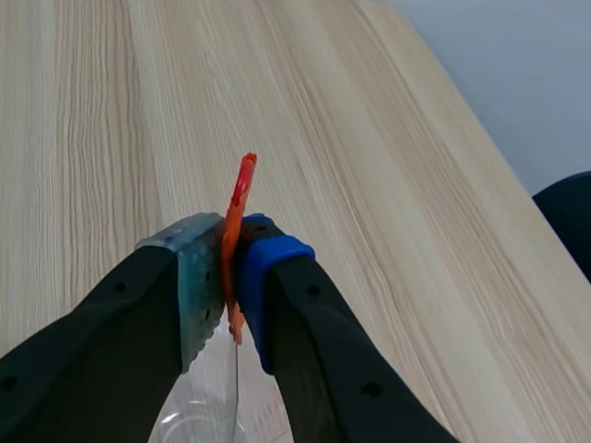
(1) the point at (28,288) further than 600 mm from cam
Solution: No
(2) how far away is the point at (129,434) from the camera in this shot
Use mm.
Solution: 85
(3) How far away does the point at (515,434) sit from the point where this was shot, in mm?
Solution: 373
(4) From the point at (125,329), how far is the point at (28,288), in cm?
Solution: 30.7
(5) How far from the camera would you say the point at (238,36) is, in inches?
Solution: 22.8
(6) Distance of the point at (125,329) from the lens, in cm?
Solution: 8.0
